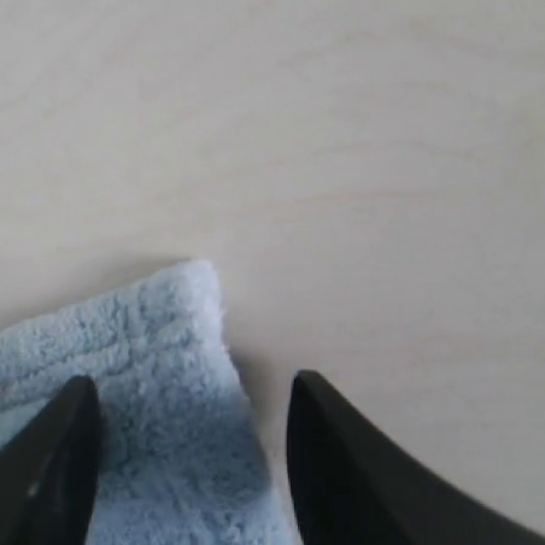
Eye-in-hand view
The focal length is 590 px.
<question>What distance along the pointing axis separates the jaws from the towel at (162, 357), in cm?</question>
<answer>approximately 0.8 cm</answer>
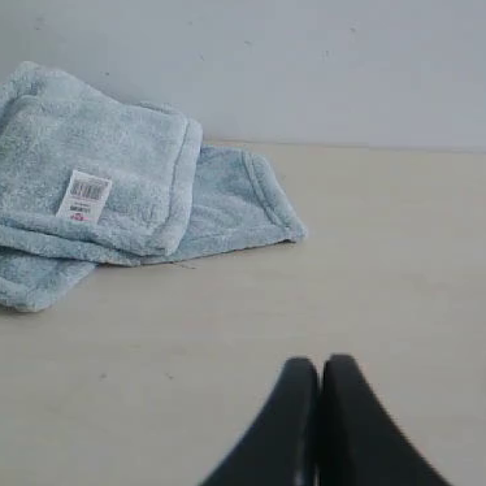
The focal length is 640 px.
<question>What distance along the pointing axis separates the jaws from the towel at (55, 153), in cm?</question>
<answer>approximately 38.2 cm</answer>
